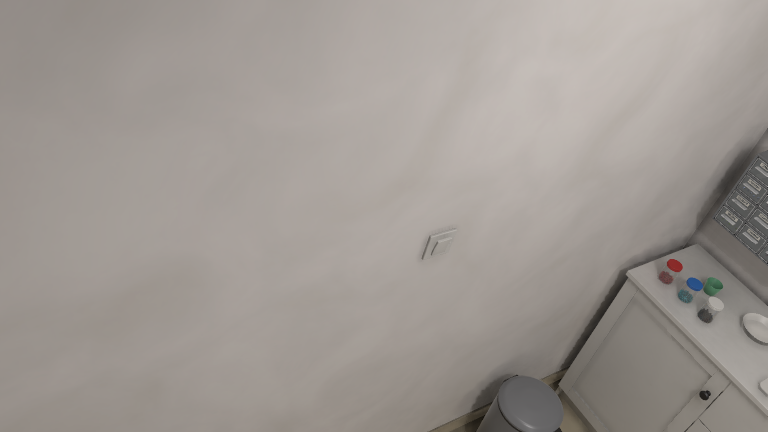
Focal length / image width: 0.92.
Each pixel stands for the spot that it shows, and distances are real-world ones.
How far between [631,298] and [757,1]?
1.164 meters

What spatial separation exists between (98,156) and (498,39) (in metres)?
0.783

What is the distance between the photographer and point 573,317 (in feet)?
9.050

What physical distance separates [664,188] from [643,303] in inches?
18.31

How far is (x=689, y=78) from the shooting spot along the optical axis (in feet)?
6.373

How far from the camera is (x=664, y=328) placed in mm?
2543

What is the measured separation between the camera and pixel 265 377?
5.997 ft

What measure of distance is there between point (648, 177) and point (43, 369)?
69.97 inches

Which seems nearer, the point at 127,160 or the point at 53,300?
the point at 127,160

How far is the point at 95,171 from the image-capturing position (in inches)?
44.04

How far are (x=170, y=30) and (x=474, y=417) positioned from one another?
7.524 feet

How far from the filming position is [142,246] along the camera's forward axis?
1.283 m

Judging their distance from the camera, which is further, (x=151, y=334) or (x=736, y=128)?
(x=736, y=128)

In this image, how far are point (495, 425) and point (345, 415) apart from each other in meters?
0.670

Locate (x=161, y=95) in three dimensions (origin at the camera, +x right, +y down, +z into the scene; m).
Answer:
(-0.341, -0.184, 1.088)

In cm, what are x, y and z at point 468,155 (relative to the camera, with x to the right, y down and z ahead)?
(19.4, -13.9, 163.3)

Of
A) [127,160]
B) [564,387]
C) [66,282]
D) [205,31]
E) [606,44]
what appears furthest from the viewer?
[564,387]

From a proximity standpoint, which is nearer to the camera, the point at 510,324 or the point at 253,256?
the point at 253,256

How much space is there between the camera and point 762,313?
258.4 cm

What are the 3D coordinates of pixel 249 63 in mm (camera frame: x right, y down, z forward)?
(-215, -243, 1134)

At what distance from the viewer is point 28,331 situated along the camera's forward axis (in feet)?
4.187

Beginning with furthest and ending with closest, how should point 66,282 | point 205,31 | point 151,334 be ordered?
point 151,334, point 66,282, point 205,31

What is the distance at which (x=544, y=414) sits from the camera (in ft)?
8.410
